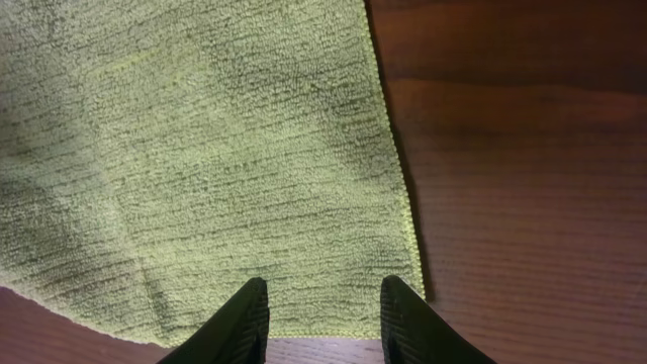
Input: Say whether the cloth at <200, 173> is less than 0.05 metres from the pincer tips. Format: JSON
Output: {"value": false}
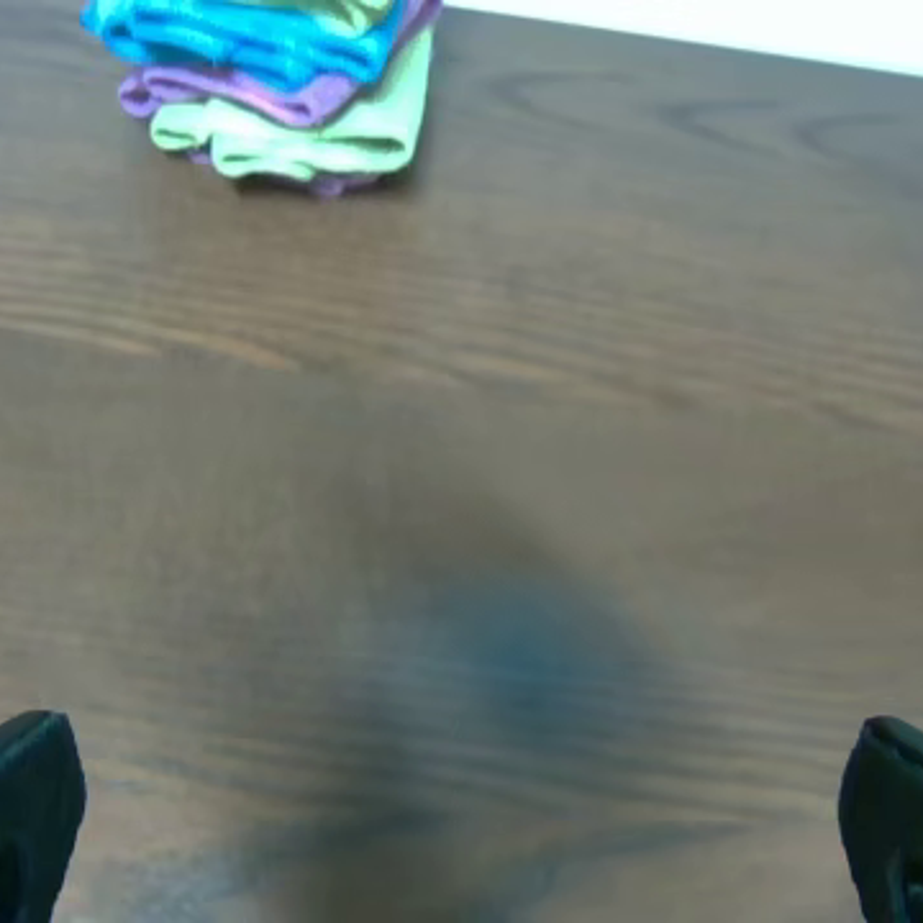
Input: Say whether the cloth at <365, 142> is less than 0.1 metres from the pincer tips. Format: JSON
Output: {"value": false}
